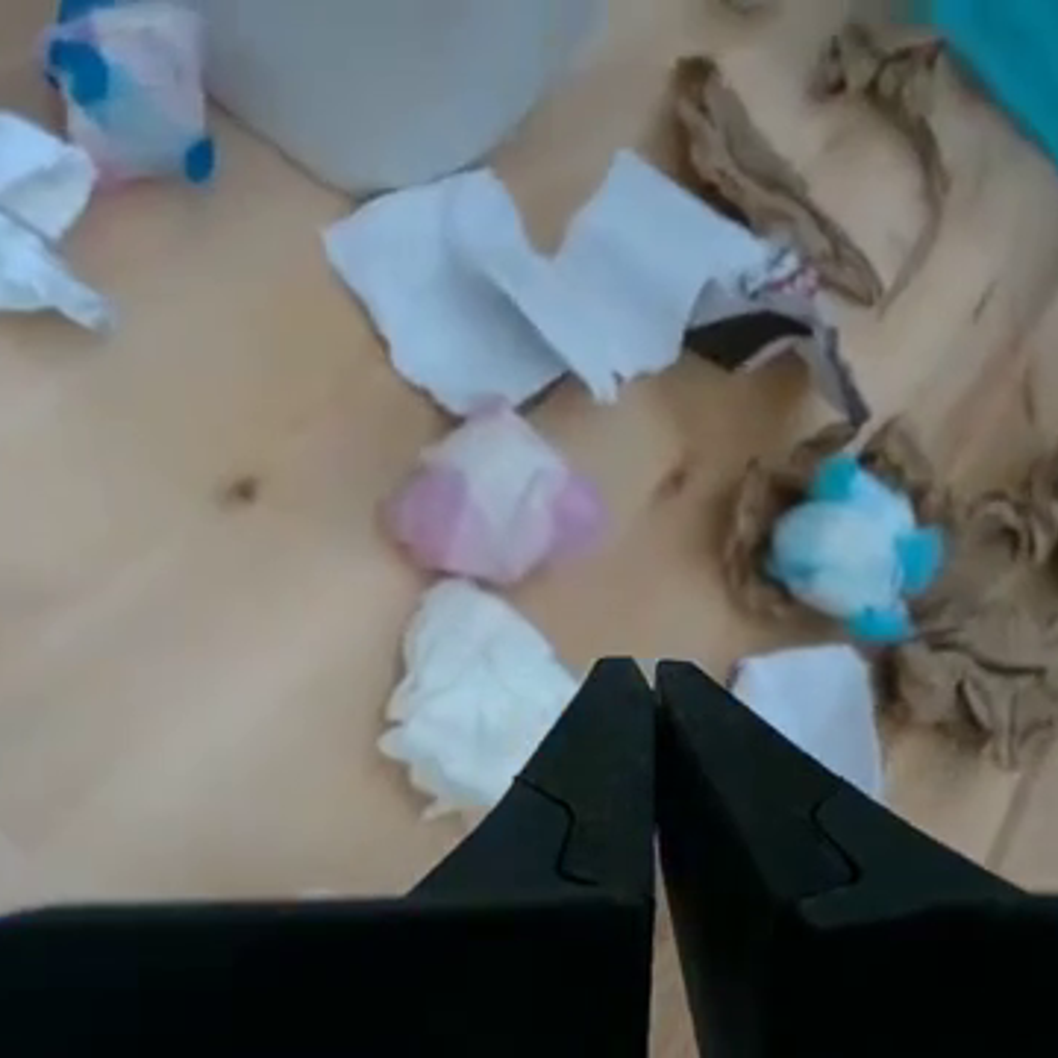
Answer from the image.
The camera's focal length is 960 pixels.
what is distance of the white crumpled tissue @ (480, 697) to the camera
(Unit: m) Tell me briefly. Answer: The depth of the white crumpled tissue @ (480, 697) is 0.253 m.
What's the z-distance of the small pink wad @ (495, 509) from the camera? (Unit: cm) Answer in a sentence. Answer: The small pink wad @ (495, 509) appears at a camera distance of 26.5 cm.
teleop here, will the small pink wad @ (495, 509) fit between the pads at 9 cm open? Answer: yes
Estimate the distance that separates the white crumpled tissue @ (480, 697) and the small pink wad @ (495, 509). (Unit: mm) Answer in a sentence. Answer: The actual distance between the white crumpled tissue @ (480, 697) and the small pink wad @ (495, 509) is close to 52 mm.
